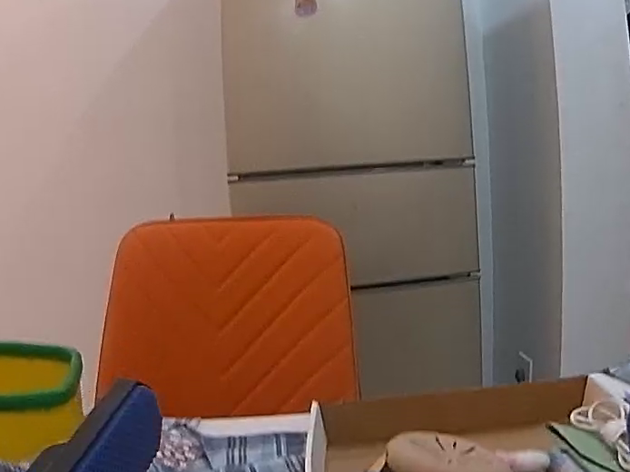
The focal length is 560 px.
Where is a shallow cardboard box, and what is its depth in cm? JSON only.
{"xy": [349, 438], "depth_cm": 44.0}
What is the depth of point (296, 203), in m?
1.13
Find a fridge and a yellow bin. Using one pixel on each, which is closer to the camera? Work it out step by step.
Fridge: pixel (344, 53), depth: about 112.5 cm
Yellow bin: pixel (6, 401), depth: about 32.7 cm
Compare the depths: 32.7 < 112.5
Answer: yellow bin
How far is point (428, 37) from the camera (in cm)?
116.1
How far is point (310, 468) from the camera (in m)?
0.34
